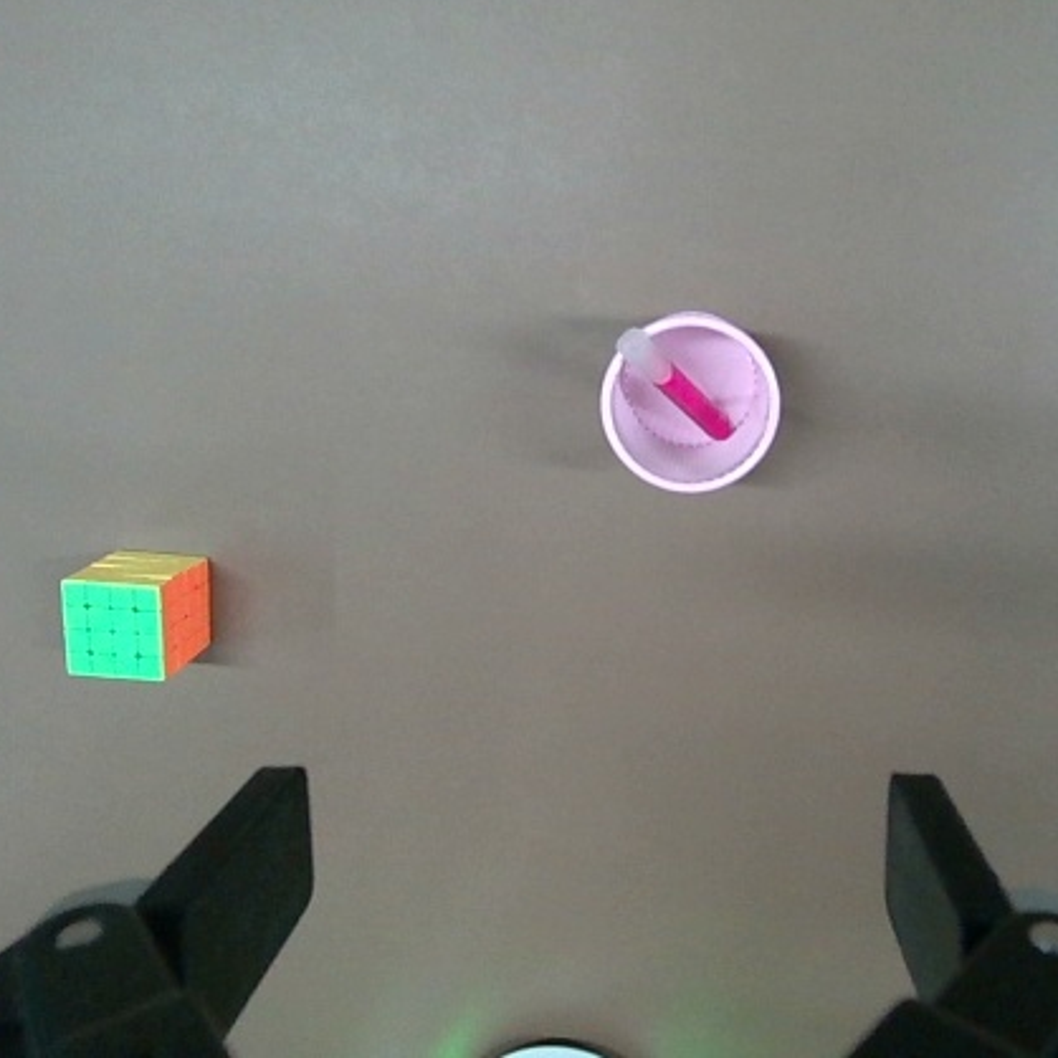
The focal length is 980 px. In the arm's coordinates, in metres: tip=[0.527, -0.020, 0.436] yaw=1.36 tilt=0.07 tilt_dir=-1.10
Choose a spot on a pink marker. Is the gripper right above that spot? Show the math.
Pink marker: pixel (639, 350)
Where the gripper would land: (675, 494)
Error right in the picture ~ -0.016 m
Error up in the picture ~ 0.073 m
Picture right, in the arm's axes = (cos(yaw), sin(yaw)) = (cos(1.36), sin(1.36)) = (0.209, 0.978)
Picture up, in the arm's axes = (-sin(yaw), cos(yaw)) = (-0.978, 0.209)
Move = error right * picture right + error up * picture up = -0.016 * (0.209, 0.978) + 0.073 * (-0.978, 0.209) = (-0.075, 0.000) m
Goal = tip + move = (0.527, -0.020) + (-0.075, 0.000) = (0.452, -0.020) m
Length of the move = sqrt((-0.075)**2 + 0.000**2) = 0.075 m
Lined up (within 0.02 m)? 0.075 >= 0.02, so no
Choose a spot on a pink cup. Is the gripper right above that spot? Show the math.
Pink cup: pixel (661, 431)
Where the gripper would land: (675, 494)
Error right in the picture ~ -0.011 m
Error up in the picture ~ 0.023 m
Picture right, in the arm's axes = (cos(yaw), sin(yaw)) = (cos(1.36), sin(1.36)) = (0.209, 0.978)
Picture up, in the arm's axes = (-sin(yaw), cos(yaw)) = (-0.978, 0.209)
Move = error right * picture right + error up * picture up = -0.011 * (0.209, 0.978) + 0.023 * (-0.978, 0.209) = (-0.025, -0.006) m
Goal = tip + move = (0.527, -0.020) + (-0.025, -0.006) = (0.502, -0.026) m
Length of the move = sqrt((-0.025)**2 + (-0.006)**2) = 0.026 m
Lined up (within 0.02 m)? 0.026 >= 0.02, so no
